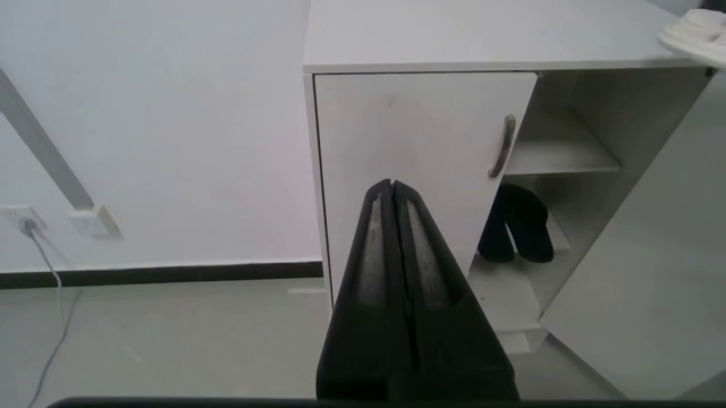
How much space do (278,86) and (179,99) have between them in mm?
199

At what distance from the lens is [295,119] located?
77.4 centimetres

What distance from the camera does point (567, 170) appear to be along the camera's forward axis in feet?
2.067

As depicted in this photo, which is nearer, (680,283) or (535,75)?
(535,75)

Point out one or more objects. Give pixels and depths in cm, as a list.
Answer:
- shelf (573, 153): 65.7 cm

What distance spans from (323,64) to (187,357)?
91.3cm

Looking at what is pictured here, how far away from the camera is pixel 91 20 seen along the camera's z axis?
24.75 inches

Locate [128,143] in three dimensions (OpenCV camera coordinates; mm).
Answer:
(-499, -141, 793)

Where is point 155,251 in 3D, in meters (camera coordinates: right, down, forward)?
(-0.576, 0.118, 1.038)

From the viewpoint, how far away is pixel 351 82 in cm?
40.5

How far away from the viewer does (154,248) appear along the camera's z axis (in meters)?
1.030

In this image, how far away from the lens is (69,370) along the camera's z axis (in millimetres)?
964

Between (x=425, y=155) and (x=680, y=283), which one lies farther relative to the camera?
(x=680, y=283)

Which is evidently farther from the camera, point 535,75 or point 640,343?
point 640,343

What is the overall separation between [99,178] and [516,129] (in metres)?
0.889

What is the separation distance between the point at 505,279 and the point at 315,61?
819 millimetres

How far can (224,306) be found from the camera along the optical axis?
108.1cm

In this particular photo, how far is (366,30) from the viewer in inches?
17.59
